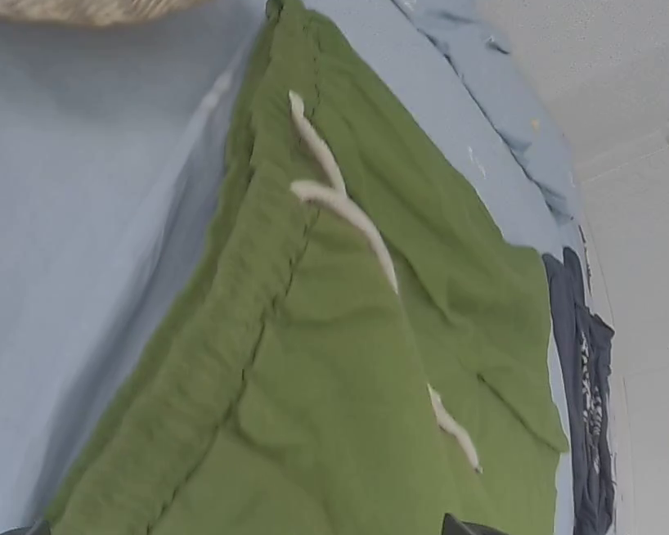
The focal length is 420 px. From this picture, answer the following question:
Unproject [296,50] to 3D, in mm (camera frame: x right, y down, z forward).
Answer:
(-18, -126, 234)

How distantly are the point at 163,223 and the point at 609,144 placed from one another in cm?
161.8

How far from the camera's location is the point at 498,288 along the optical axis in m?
0.321

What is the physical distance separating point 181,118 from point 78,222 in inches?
3.10

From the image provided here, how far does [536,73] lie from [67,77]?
1967 millimetres

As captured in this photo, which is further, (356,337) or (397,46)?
(397,46)

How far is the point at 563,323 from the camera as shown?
653 millimetres

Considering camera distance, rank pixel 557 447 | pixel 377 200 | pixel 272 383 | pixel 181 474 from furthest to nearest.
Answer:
pixel 557 447, pixel 377 200, pixel 272 383, pixel 181 474

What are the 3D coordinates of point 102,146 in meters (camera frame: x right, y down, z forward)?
(-0.091, -0.051, 0.152)

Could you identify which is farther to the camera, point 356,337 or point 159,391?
point 356,337

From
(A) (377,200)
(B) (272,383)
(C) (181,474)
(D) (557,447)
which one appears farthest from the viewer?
(D) (557,447)

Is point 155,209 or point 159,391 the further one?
point 155,209

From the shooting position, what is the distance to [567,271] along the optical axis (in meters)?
0.846

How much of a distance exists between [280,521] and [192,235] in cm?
11.7

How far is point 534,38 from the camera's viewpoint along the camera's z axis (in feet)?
5.164

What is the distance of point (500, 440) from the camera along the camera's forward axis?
1.127ft

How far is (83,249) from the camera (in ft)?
0.433

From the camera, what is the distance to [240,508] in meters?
0.123

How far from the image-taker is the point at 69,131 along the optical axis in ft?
0.468

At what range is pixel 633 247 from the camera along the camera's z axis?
111.5 centimetres

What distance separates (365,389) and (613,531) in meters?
0.936

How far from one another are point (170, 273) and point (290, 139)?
83 millimetres

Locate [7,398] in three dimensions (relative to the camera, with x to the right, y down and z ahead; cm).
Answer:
(-9.5, 3.7, 9.7)
